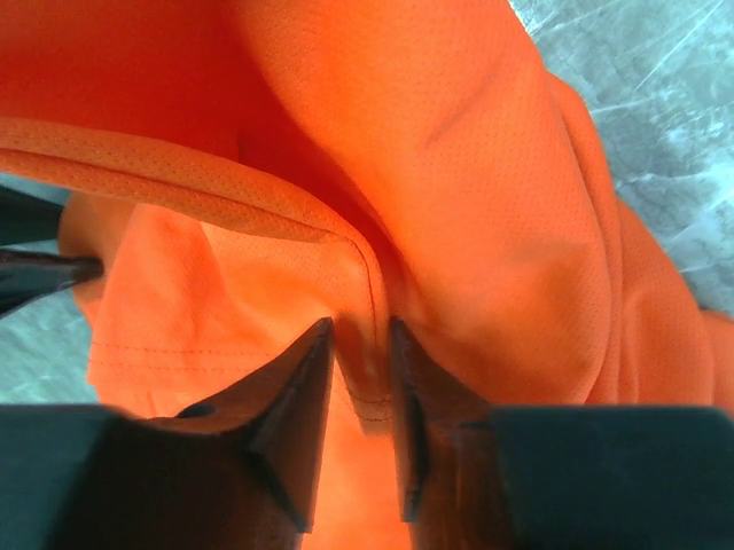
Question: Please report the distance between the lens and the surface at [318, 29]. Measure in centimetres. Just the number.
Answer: 11.0

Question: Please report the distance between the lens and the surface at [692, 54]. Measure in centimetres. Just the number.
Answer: 13.2

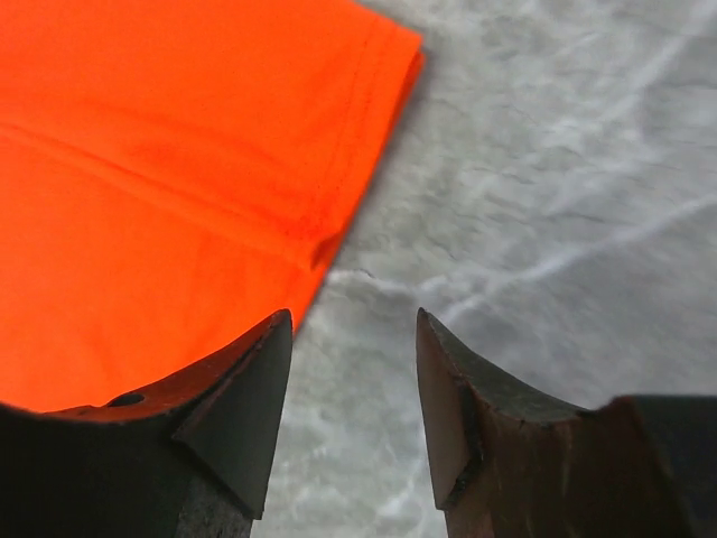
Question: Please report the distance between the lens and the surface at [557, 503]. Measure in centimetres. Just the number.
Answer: 4.6

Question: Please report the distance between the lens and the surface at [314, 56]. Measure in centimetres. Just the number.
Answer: 15.4

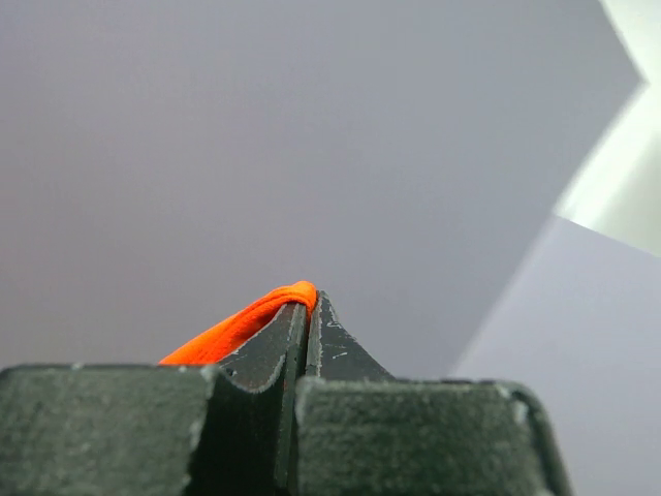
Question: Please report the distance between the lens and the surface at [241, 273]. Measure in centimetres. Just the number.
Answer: 64.9

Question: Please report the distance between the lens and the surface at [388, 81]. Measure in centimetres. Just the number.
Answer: 63.9

